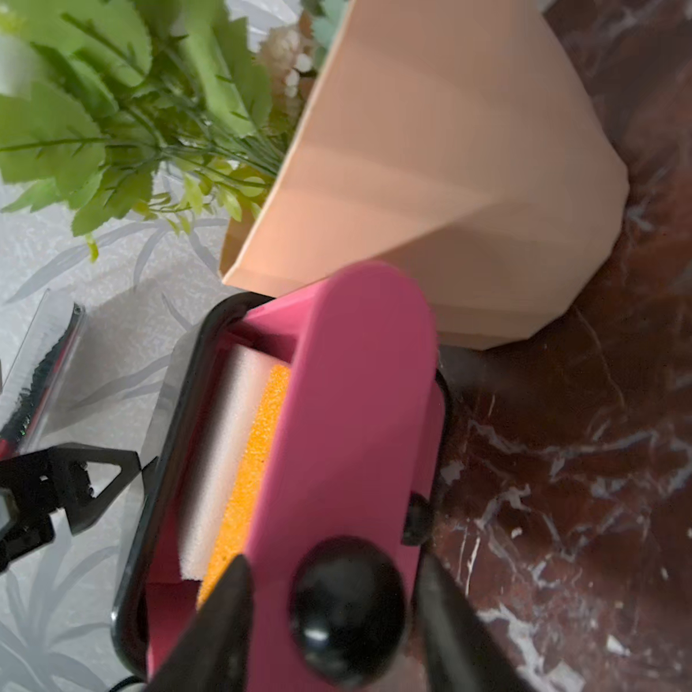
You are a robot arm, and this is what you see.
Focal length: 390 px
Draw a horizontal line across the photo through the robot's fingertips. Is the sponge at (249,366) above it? Yes
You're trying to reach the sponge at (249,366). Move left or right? Left
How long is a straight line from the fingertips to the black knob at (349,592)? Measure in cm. 0.9 cm
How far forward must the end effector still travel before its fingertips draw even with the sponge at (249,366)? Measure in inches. 4.6 in
